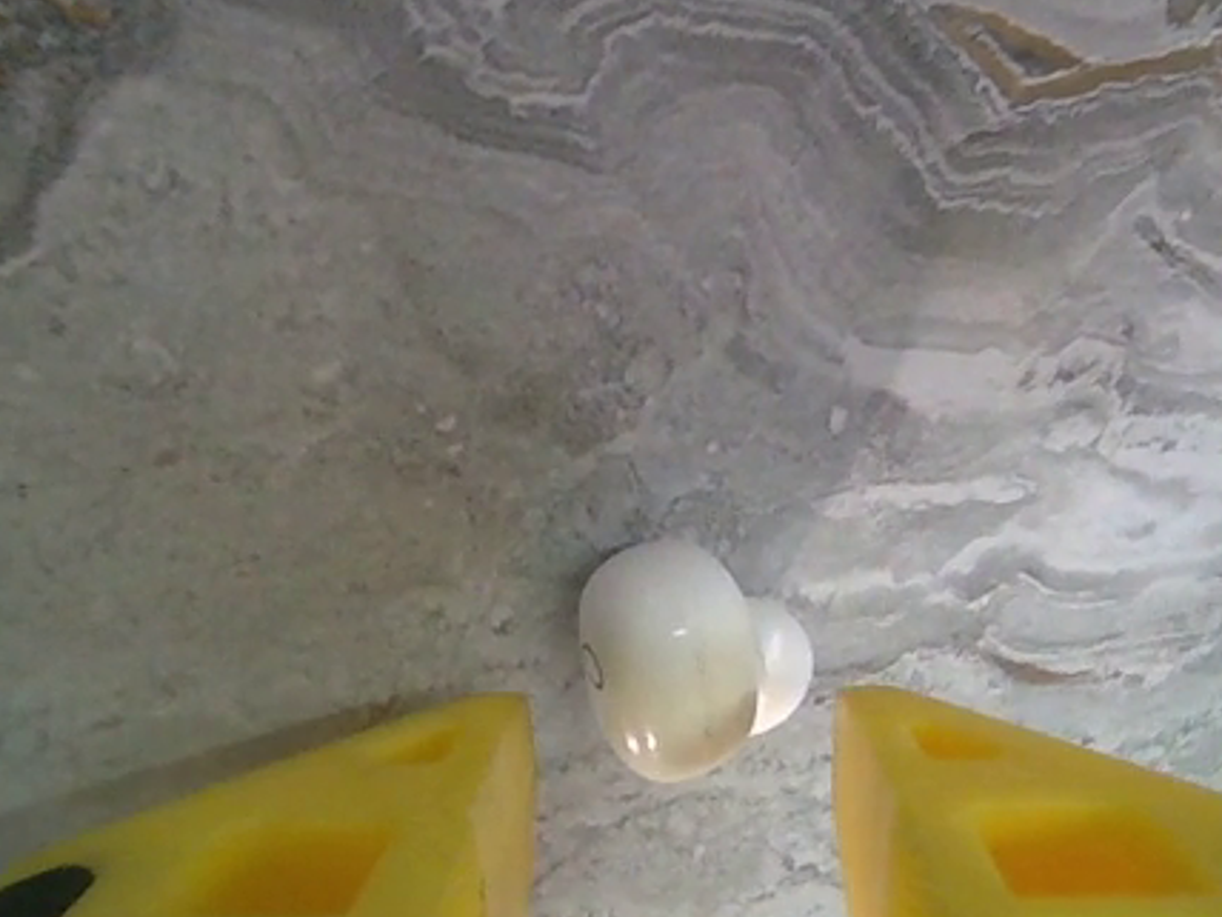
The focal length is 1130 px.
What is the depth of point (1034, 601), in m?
0.140
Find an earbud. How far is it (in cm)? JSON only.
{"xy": [695, 667], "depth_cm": 9.0}
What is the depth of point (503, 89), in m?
0.081
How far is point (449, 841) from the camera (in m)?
0.066
